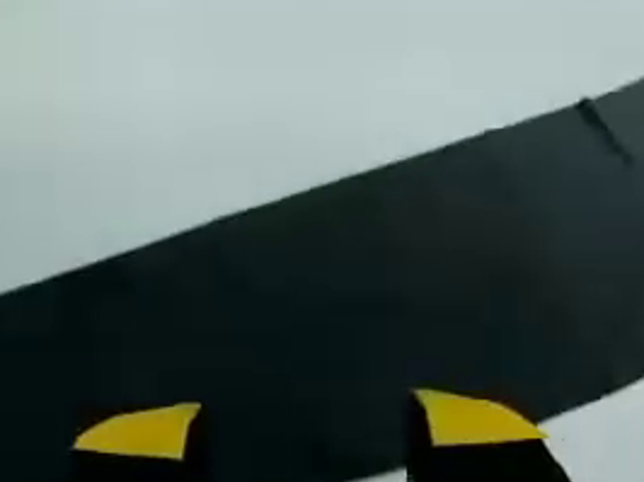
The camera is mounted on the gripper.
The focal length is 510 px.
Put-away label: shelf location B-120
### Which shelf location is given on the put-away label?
B-120

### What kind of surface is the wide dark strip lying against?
A plain, pale surface

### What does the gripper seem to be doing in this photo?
Reaching towards a dark item

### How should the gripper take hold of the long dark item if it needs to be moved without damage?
Grip it gently near an edge and lift it slowly.

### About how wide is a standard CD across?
A standard CD is about 12 centimetres across.

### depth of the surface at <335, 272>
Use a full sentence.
The distance between the lens and the surface at <335, 272> is 7.5 in.

